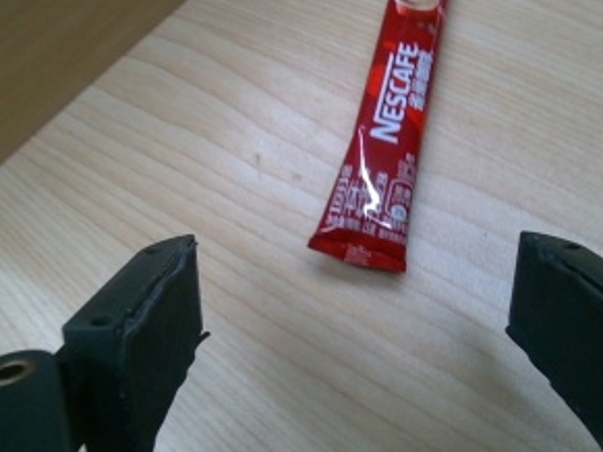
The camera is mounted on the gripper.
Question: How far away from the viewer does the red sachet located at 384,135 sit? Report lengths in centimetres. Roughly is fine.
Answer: 13 centimetres

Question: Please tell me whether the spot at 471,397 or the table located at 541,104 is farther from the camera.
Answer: The table located at 541,104

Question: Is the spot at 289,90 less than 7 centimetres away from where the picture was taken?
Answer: No

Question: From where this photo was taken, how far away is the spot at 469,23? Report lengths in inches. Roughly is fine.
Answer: 6 inches

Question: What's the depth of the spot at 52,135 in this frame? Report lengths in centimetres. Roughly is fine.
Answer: 17 centimetres

